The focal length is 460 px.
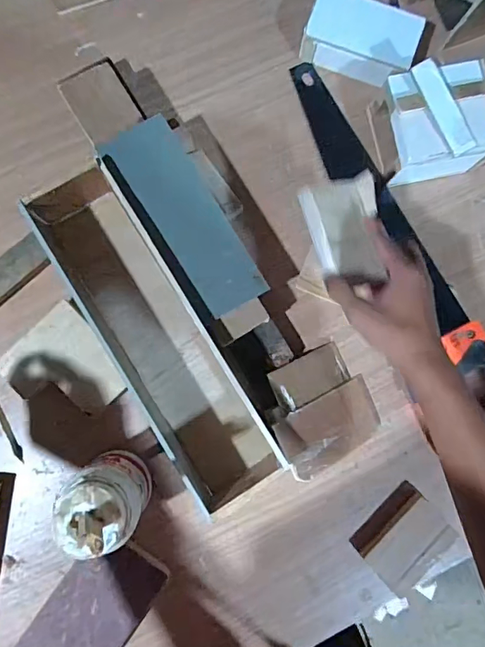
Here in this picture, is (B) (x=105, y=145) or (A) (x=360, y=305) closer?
(A) (x=360, y=305)

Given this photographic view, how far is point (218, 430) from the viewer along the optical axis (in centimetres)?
52.6

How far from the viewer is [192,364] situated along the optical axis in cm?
53.1

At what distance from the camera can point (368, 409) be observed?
54.6 cm

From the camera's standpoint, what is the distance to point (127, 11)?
23.57 inches

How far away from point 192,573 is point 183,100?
22.65 inches

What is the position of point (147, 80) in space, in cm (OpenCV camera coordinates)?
(-12.1, -31.0, 58.4)

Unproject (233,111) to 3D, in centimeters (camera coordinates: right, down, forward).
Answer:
(-1.2, -27.3, 59.0)

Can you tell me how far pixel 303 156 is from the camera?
58.3 centimetres

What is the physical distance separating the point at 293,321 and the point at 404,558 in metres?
0.305

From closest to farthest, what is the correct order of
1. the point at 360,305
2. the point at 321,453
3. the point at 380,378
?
the point at 360,305, the point at 321,453, the point at 380,378

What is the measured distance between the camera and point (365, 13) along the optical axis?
57.7 cm

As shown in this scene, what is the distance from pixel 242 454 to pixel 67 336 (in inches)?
9.55

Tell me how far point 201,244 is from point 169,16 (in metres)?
0.333

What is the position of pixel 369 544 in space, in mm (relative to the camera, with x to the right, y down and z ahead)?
(149, 258, 536)

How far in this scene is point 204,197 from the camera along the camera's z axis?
513mm

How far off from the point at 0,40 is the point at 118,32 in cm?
14.6

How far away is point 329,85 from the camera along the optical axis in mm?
600

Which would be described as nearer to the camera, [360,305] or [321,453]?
[360,305]

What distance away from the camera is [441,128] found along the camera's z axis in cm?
51.9

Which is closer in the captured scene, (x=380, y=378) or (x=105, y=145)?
(x=105, y=145)

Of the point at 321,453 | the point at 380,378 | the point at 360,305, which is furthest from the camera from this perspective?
the point at 380,378

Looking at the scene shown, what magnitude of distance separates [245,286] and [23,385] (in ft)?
0.906
